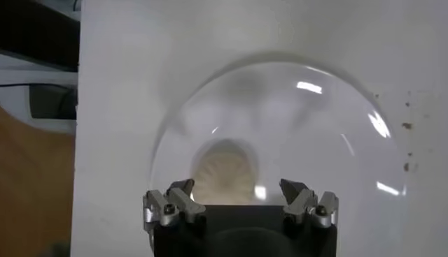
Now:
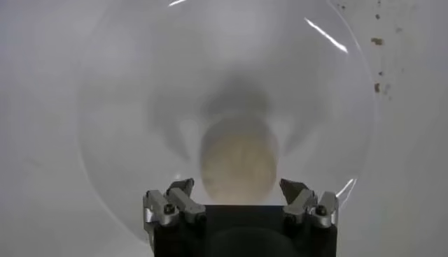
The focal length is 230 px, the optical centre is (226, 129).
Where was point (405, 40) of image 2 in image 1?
[433, 126]
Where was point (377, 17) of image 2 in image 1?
[407, 105]
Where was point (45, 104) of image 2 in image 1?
[123, 173]
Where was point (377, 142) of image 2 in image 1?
[406, 215]
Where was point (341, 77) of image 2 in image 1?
[374, 159]
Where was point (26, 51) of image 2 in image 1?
[112, 130]
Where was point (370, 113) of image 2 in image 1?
[400, 191]
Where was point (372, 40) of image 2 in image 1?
[402, 125]
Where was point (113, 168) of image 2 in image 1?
hidden
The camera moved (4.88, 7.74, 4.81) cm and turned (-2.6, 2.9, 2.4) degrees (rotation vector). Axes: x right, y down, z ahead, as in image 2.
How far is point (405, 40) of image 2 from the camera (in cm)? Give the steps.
In image 1: (433, 126)
Lens distortion: small
With the camera's turn undone = (433, 126) rotated by (2.6, -2.9, -2.4) degrees = (413, 108)
Shift in y = 108 - 40 = 68 px
Pixels from centre = 108 - 129 = -21 px
Depth = (focal length * move down - pixels from centre * move ahead) / shift = (230 * 7.74 - (-21) * 4.81) / 68 = (1780.2 - (-101.01)) / 68 = 1881.21 / 68 = 27.7 cm
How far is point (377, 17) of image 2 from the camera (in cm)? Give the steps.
In image 1: (407, 105)
Lens distortion: small
With the camera's turn undone = (407, 105) rotated by (2.6, -2.9, -2.4) degrees = (389, 88)
Shift in y = 88 - 17 = 71 px
Pixels from centre = 88 - 129 = -41 px
Depth = (focal length * move down - pixels from centre * move ahead) / shift = (230 * 7.74 - (-41) * 4.81) / 71 = (1780.2 - (-197.21)) / 71 = 1977.41 / 71 = 27.9 cm
